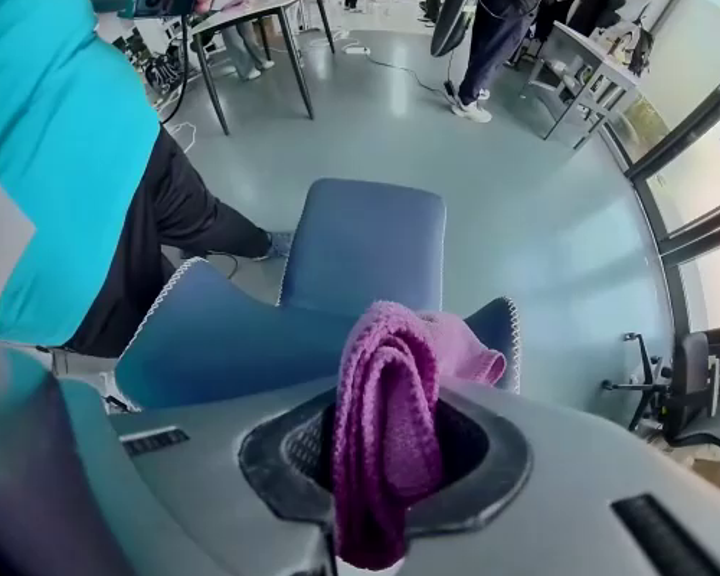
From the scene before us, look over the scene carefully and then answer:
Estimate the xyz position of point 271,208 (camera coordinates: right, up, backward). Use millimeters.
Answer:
(-466, 402, -1052)

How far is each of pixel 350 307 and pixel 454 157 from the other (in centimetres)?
115.0

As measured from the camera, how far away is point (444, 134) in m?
1.106

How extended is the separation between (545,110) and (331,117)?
1950 mm

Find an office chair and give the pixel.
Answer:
(712,403)

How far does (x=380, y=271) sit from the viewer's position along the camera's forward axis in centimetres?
50.7

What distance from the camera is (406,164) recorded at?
3.508ft

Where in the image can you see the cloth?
(390, 418)

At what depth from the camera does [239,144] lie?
1167mm

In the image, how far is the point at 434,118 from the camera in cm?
113.8

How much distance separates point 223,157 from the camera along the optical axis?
1153 mm

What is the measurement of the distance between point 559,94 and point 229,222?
2771 mm

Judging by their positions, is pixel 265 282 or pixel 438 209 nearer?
pixel 438 209

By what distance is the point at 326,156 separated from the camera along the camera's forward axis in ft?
3.619

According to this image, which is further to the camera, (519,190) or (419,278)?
(519,190)

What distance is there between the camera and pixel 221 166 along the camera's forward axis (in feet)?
3.732

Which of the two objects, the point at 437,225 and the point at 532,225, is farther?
the point at 532,225

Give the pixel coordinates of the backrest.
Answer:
(238,339)

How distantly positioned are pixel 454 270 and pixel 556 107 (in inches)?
70.74

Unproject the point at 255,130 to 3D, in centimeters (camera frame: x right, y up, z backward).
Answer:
(-73.4, 102.5, -118.6)
